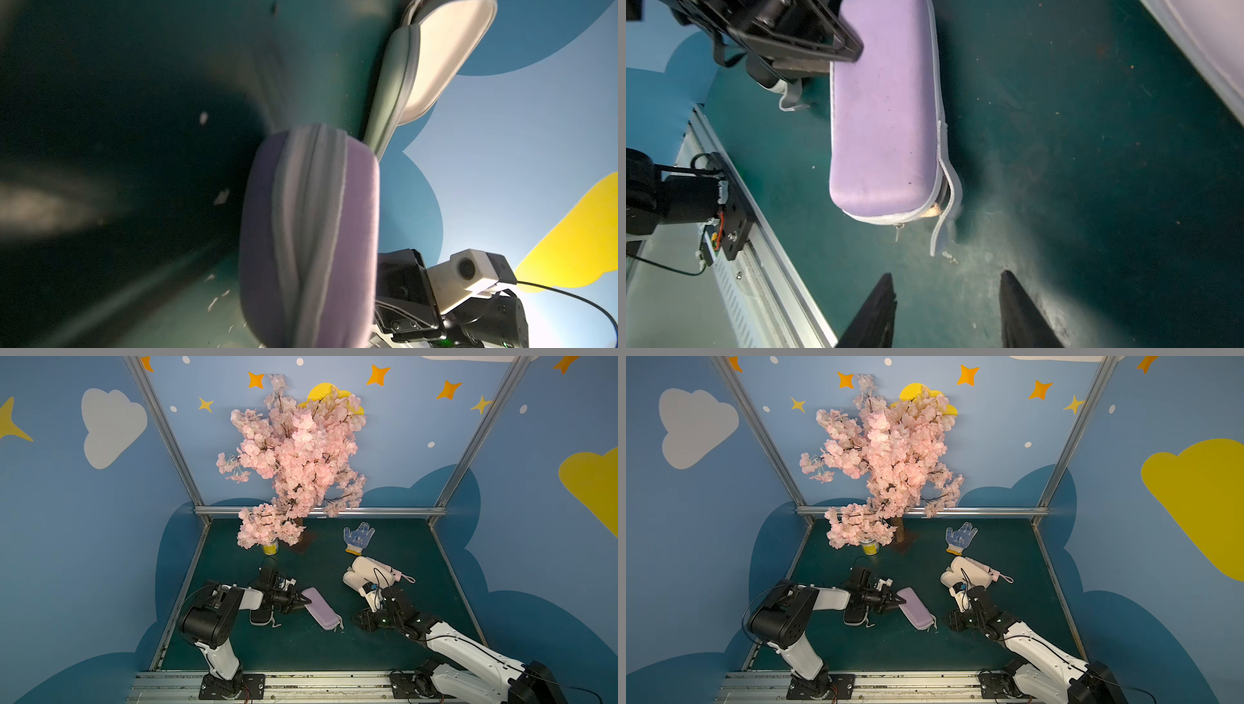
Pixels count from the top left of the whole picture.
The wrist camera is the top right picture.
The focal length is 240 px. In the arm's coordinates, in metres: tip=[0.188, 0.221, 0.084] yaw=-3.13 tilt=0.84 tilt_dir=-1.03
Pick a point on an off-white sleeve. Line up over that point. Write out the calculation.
Off-white sleeve: at (1210, 26)
Going straight down, the gripper lands at: (999, 261)
Gap right in the picture ≈ 0.107 m
Gap up in the picture ≈ 0.101 m
Picture right, in the arm's axes = (cos(yaw), sin(yaw)) = (cos(-3.13), sin(-3.13)) = (-1.000, -0.012)
Picture up, in the arm's axes = (-sin(yaw), cos(yaw)) = (0.012, -1.000)
Move = gap right · picture right + gap up · picture up = 0.107 · (-1.000, -0.012) + 0.101 · (0.012, -1.000) = (-0.106, -0.102) m
Goal = tip + move = (0.188, 0.221) + (-0.106, -0.102) = (0.082, 0.119) m
Length of the move = √((-0.106)² + (-0.102)²) = 0.147 m
Lined up before moving (within 0.02 m)? 0.147 ≥ 0.02, so no
